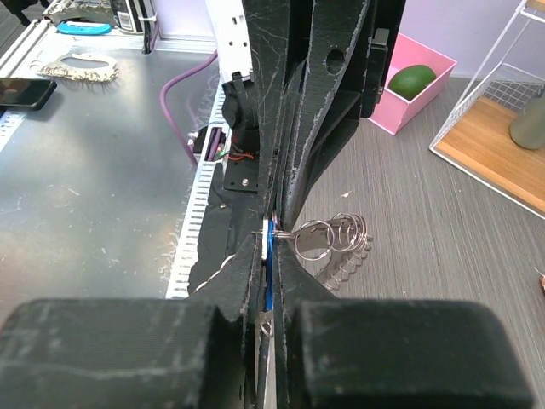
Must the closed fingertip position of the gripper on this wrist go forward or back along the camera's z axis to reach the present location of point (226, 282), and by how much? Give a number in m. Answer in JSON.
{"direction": "back", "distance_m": 0.059}

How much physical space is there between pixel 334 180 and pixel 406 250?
6.05 inches

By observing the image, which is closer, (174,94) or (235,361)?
(235,361)

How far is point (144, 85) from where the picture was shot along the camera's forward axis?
25.57 inches

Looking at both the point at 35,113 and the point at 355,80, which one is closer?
the point at 355,80

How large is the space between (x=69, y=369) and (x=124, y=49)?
821 mm

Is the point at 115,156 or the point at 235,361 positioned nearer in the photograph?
the point at 235,361

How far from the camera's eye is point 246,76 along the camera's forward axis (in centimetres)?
43.4

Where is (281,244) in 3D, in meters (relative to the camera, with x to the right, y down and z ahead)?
(0.003, 0.015, 0.130)

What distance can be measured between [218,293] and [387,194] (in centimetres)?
48.7

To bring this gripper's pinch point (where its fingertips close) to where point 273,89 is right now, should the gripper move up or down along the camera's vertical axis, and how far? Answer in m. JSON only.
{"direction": "up", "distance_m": 0.067}

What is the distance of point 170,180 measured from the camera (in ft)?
1.737

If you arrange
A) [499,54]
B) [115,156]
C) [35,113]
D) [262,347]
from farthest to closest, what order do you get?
[499,54], [35,113], [115,156], [262,347]

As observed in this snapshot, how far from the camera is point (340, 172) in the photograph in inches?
21.61

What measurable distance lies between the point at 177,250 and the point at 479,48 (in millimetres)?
711

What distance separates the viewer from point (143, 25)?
0.697m

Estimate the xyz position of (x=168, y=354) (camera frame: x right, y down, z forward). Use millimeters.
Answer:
(-11, 16, 35)

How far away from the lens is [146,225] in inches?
19.09

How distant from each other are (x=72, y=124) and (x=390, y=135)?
568 mm

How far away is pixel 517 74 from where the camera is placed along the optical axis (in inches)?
26.97

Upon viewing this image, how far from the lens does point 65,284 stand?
1.428 ft

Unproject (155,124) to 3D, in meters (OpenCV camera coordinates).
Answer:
(-0.211, -0.142, 0.594)

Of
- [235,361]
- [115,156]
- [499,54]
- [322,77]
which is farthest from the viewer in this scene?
[499,54]

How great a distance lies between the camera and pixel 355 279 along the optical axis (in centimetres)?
45.2

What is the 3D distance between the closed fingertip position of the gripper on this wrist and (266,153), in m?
0.041

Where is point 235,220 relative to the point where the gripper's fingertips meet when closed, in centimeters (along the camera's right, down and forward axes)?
(-5.4, 0.6, 34.3)

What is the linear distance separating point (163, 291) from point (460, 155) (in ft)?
1.688
